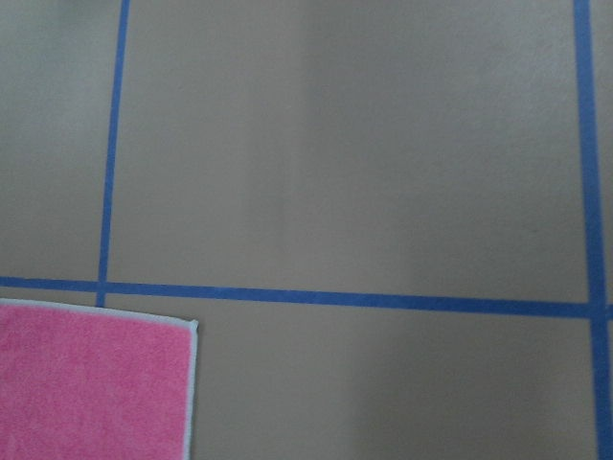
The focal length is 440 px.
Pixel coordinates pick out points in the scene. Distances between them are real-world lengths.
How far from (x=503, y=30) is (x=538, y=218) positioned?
0.138 meters

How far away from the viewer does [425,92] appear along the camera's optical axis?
1.082 feet

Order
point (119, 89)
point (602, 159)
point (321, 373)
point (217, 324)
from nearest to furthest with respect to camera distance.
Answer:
point (602, 159)
point (321, 373)
point (217, 324)
point (119, 89)

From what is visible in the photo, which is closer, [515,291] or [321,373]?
[515,291]

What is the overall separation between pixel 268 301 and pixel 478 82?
0.744 feet

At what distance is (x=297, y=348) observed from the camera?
0.340 m

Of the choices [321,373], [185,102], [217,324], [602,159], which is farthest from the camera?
[185,102]

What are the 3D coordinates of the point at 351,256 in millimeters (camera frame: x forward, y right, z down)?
(334, 34, 21)

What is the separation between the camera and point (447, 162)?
31.8 centimetres

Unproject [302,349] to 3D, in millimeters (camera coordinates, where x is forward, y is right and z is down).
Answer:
(339, -3, 93)

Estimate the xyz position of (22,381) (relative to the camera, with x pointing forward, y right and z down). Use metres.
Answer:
(0.426, -0.275, 0.149)

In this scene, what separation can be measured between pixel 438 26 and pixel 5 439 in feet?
1.762

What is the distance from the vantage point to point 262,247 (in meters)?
0.360

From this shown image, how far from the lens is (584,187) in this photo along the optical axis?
0.287 metres

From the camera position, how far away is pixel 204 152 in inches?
15.38

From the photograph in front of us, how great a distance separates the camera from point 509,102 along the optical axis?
1.014ft

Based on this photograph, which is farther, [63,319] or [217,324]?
[63,319]

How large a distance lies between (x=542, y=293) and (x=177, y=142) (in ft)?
1.043

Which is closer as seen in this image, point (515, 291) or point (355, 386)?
point (515, 291)

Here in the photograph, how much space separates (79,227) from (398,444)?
344 mm

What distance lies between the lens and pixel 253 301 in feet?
1.171

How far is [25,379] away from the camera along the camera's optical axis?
1.394 ft

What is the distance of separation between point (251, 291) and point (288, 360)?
6.2cm
